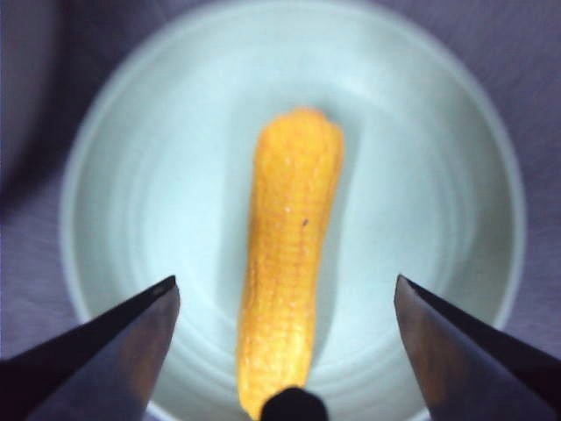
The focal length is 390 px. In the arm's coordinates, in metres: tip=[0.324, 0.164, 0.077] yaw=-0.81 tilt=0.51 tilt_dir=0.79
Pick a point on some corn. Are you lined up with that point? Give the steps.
Corn: at (299, 153)
Going straight down, the gripper lands at: (287, 282)
Error right in the image: about 0.004 m
Error up in the image: about 0.052 m
Image right, in the arm's axes = (cos(yaw), sin(yaw)) = (cos(-0.81), sin(-0.81)) = (0.689, -0.724)
Image up, in the arm's axes = (-sin(yaw), cos(yaw)) = (0.724, 0.689)
Move = error right * image right + error up * image up = 0.004 * (0.689, -0.724) + 0.052 * (0.724, 0.689) = (0.040, 0.033) m
New position = tip + move = (0.324, 0.164) + (0.040, 0.033) = (0.364, 0.197) m
Distance to move = sqrt(0.040^2 + 0.033^2) = 0.052 m
Lined up (within 0.02 m)? 0.052 >= 0.02, so no
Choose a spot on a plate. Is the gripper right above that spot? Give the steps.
Plate: at (429, 210)
Going straight down, the gripper lands at: (287, 282)
Error right in the image: about 0.070 m
Error up in the image: about 0.034 m
Image right, in the arm's axes = (cos(yaw), sin(yaw)) = (cos(-0.81), sin(-0.81)) = (0.689, -0.724)
Image up, in the arm's axes = (-sin(yaw), cos(yaw)) = (0.724, 0.689)
Move = error right * image right + error up * image up = 0.070 * (0.689, -0.724) + 0.034 * (0.724, 0.689) = (0.073, -0.027) m
New position = tip + move = (0.324, 0.164) + (0.073, -0.027) = (0.397, 0.137) m
Distance to move = sqrt(0.073^2 + (-0.027)^2) = 0.078 m
Lined up (within 0.02 m)? 0.078 >= 0.02, so no
